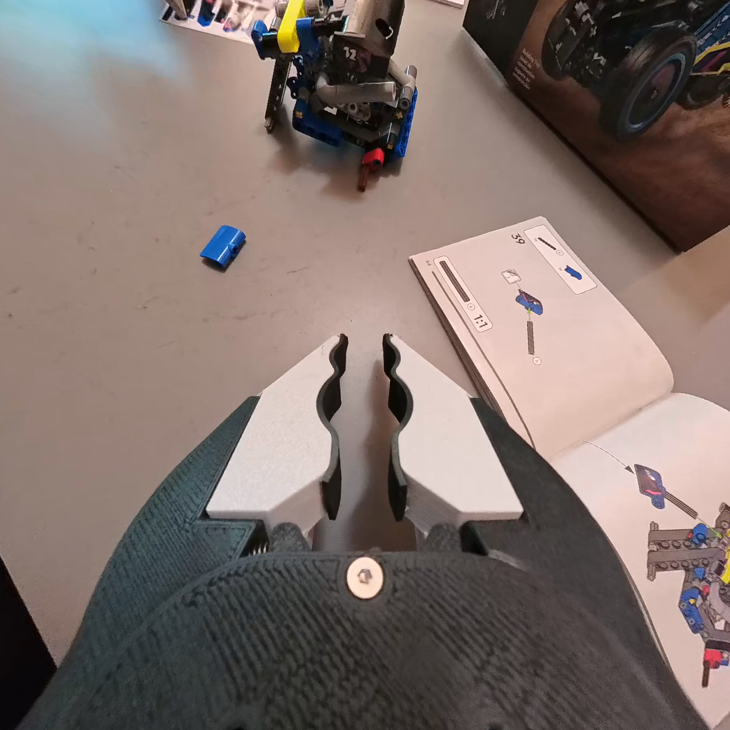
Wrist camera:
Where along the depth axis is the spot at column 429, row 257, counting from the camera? 18.9 cm
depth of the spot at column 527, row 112 24.2 cm
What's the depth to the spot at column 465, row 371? 17.2 cm
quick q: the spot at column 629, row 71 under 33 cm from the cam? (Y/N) Y
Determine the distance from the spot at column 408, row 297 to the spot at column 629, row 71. 19.1 cm
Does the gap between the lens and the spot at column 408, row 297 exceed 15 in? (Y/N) N
